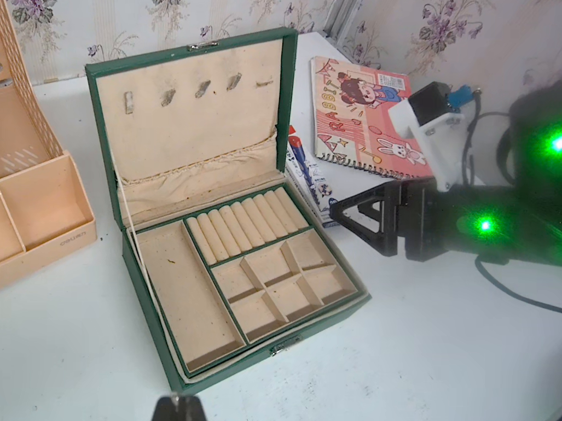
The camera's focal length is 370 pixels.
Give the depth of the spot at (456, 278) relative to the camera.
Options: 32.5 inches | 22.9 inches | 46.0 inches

22.9 inches

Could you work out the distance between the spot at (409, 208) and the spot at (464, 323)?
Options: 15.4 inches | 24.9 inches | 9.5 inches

9.5 inches

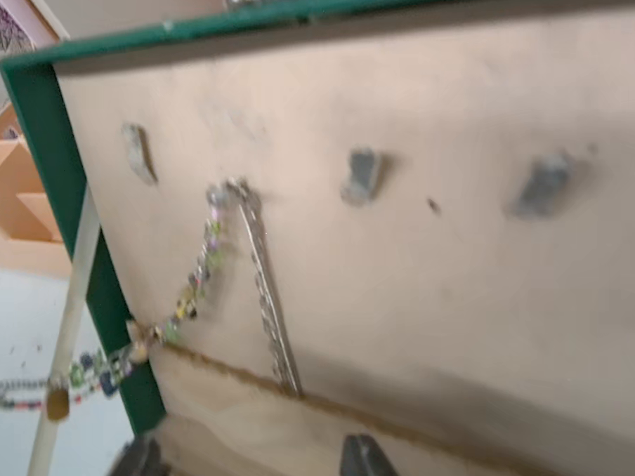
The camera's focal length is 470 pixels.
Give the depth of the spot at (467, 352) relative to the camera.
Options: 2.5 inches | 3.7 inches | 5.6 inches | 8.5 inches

5.6 inches

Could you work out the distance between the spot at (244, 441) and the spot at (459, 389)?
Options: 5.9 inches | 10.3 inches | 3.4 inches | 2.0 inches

3.4 inches

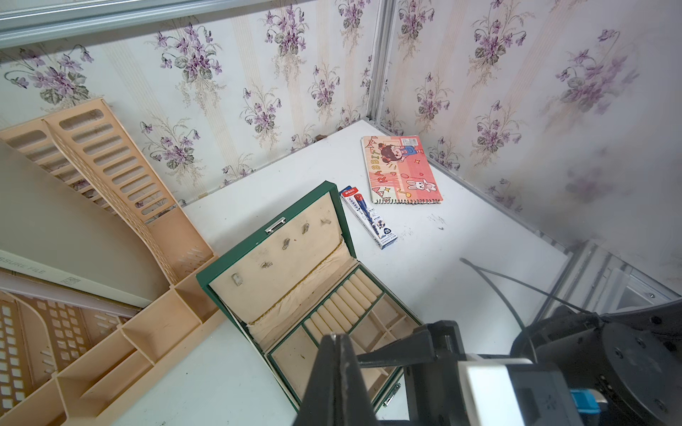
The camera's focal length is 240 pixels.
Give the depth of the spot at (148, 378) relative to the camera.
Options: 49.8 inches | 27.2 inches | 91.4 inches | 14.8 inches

14.8 inches

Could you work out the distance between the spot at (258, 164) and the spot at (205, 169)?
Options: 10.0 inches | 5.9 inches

5.9 inches

